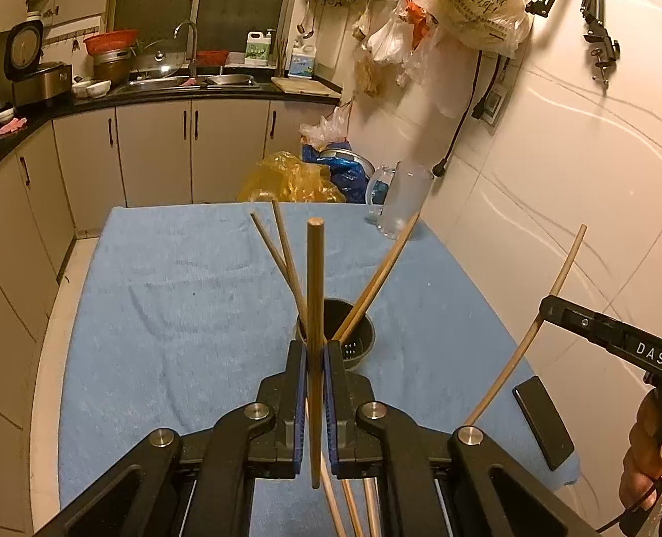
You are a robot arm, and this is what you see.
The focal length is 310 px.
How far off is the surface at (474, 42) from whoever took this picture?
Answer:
49.1 centimetres
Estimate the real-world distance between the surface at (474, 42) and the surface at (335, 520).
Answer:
85.0 centimetres
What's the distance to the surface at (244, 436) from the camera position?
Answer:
6.6 centimetres
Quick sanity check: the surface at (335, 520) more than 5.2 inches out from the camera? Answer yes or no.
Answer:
Yes
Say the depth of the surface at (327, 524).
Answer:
23.3 centimetres
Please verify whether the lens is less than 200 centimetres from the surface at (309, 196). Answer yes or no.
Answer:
Yes
